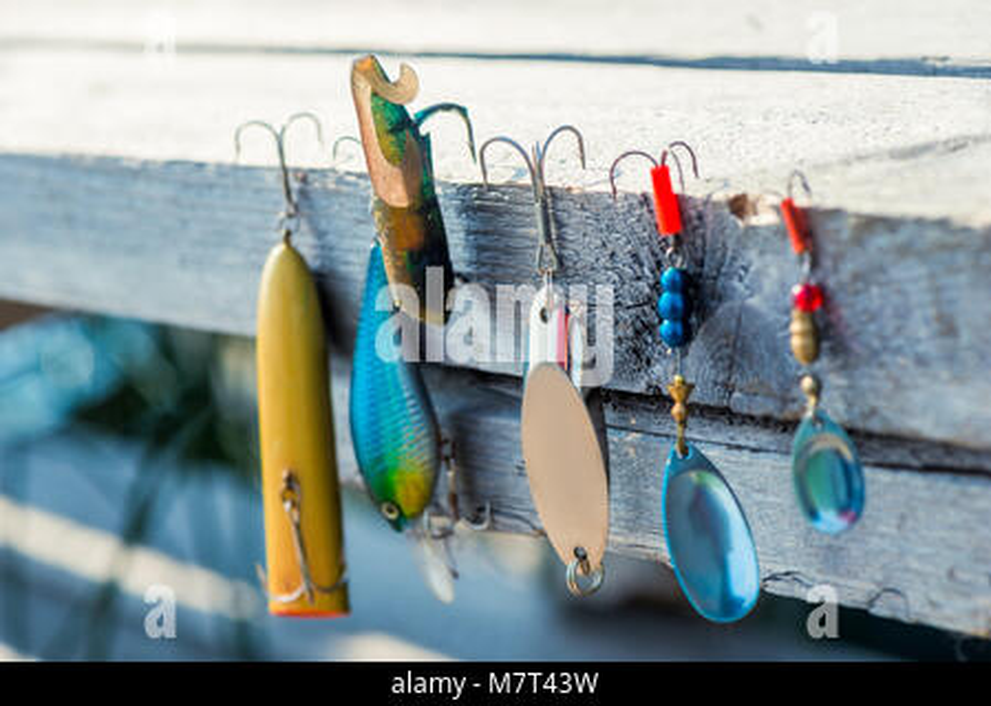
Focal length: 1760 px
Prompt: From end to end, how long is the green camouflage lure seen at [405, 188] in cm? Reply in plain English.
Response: Lengthwise, the green camouflage lure seen at [405, 188] comes in at around 6.1 centimetres.

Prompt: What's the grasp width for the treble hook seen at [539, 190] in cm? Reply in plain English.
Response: Width-wise, the treble hook seen at [539, 190] comes in at 2.2 centimetres.

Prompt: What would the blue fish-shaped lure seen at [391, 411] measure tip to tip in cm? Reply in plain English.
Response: A ruler laid along the blue fish-shaped lure seen at [391, 411] would read about 6.7 centimetres.

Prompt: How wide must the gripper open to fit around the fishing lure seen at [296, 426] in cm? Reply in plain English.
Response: A grasp on the fishing lure seen at [296, 426] requires a jaw opening of about 1.7 centimetres.

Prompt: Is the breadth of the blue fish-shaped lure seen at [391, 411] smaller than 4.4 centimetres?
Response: Yes

